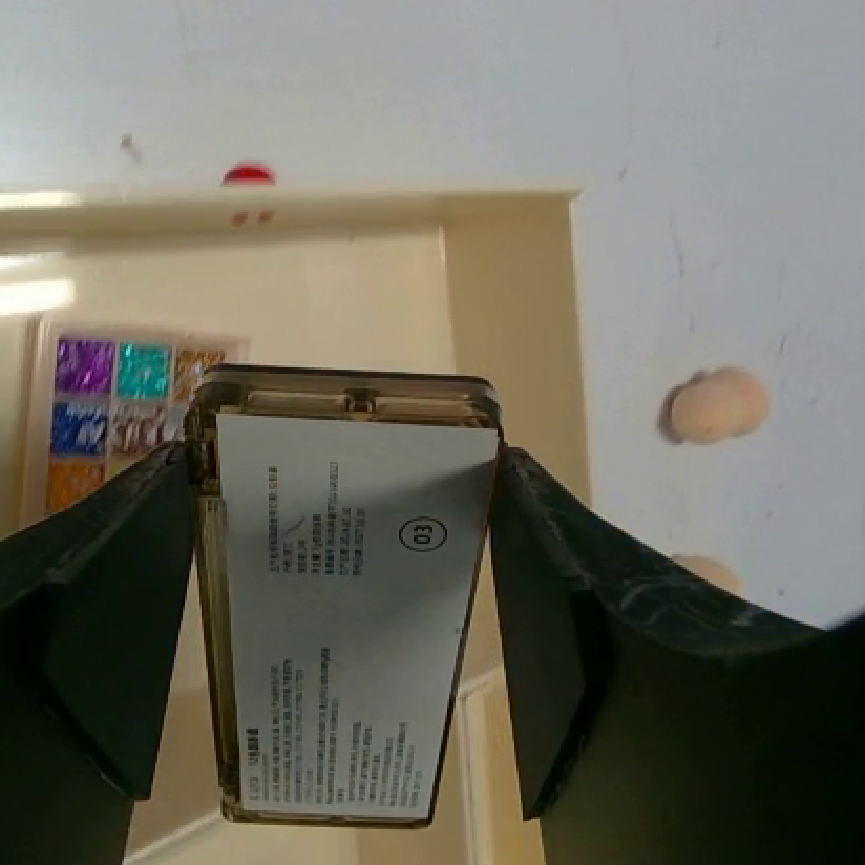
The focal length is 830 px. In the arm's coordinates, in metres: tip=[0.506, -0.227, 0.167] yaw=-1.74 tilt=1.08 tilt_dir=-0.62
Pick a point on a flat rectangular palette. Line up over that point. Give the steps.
Flat rectangular palette: pixel (347, 677)
Going straight down, the gripper lands at: (343, 461)
Error right in the image ≈ 0.011 m
Error up in the image ≈ -0.045 m
Image right, in the arm's axes = (cos(yaw), sin(yaw)) = (cos(-1.74), sin(-1.74)) = (-0.168, -0.986)
Image up, in the arm's axes = (-sin(yaw), cos(yaw)) = (0.986, -0.168)
Move = error right · image right + error up · image up = 0.011 · (-0.168, -0.986) + (-0.045) · (0.986, -0.168) = (-0.046, -0.003) m
Target = tip + move = (0.506, -0.227) + (-0.046, -0.003) = (0.460, -0.230) m
Distance to move = √((-0.046)² + (-0.003)²) = 0.046 m
Lined up before moving (within 0.02 m)? 0.046 ≥ 0.02, so no
